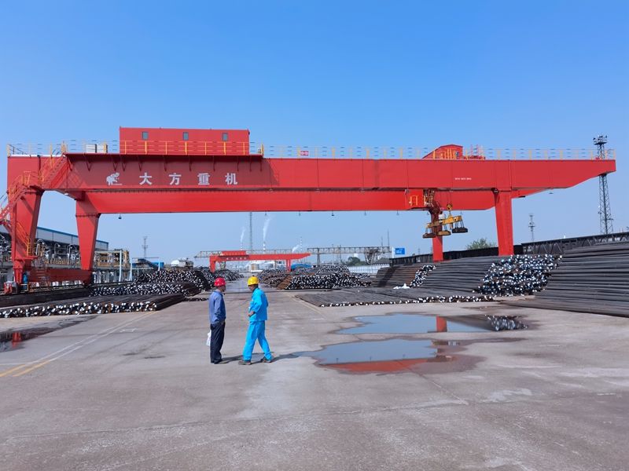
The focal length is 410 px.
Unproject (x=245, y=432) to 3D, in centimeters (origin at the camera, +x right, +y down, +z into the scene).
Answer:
(-64, 182, 382)

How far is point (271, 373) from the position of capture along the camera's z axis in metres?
6.10

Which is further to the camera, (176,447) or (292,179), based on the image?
(292,179)

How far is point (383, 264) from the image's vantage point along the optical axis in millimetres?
73812

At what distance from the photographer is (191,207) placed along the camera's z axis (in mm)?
22953

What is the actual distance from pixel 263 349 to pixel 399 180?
16820 millimetres

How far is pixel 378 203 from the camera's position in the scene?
80.5 ft

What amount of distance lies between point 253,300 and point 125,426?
287 centimetres

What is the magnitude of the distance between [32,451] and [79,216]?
72.6 feet

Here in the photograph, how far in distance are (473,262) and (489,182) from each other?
4912mm

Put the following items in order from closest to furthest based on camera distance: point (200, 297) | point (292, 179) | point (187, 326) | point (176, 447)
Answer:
point (176, 447), point (187, 326), point (292, 179), point (200, 297)

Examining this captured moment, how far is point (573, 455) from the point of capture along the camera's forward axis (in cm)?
318

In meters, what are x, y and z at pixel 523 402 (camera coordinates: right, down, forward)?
(2.26, 1.81, 4.47)

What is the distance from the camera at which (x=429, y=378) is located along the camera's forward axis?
5496 mm

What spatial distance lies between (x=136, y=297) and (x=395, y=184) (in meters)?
14.2

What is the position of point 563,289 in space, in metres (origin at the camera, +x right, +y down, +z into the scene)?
(8.87, 1.92, 14.72)

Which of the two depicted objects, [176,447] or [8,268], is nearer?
[176,447]

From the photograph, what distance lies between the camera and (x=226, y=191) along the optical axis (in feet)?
75.0

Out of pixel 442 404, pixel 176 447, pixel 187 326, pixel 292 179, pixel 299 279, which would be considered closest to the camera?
pixel 176 447

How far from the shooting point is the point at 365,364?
645 centimetres

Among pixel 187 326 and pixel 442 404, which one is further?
pixel 187 326

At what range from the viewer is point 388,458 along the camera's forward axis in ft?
10.5

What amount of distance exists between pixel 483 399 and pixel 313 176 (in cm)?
1760
